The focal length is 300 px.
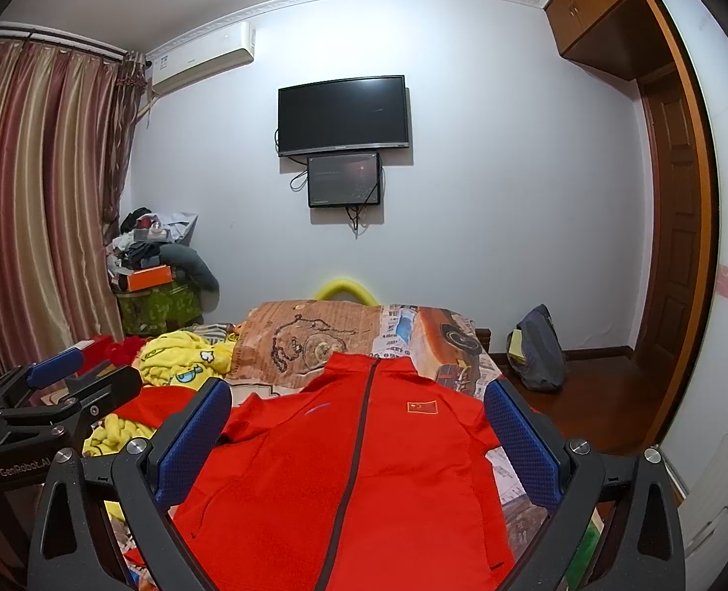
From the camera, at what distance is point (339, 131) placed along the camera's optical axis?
56.57 inches

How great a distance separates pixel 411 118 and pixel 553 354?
4.926 ft

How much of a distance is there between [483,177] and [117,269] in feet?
7.419

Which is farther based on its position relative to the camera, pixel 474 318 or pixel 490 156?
pixel 474 318

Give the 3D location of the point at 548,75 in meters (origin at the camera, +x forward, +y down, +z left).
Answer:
(1.221, -1.351, -1.151)

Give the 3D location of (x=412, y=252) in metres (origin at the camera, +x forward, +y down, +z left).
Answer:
(1.642, -0.238, -0.267)

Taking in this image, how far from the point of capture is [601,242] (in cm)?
145.0

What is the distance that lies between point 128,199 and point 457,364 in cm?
245.8

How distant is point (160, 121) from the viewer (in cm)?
157.3

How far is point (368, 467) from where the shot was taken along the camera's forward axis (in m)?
0.399

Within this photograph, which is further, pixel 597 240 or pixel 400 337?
pixel 597 240

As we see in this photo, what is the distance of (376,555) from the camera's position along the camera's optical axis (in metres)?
0.224

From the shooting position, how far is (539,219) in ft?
4.876

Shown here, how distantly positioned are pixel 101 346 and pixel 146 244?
747 millimetres

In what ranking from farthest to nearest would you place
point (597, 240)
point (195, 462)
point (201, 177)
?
point (201, 177)
point (597, 240)
point (195, 462)

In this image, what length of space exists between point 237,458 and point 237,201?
1616 mm

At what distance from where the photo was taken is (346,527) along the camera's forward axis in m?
0.263

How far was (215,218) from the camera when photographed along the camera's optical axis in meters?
1.723

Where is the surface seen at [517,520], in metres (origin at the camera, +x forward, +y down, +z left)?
(0.269, 0.287, -0.199)

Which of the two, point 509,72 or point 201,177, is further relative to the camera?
point 201,177

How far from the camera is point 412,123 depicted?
4.734 ft

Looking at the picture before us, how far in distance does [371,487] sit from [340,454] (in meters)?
0.098

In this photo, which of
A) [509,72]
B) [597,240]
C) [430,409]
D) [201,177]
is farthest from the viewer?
[201,177]
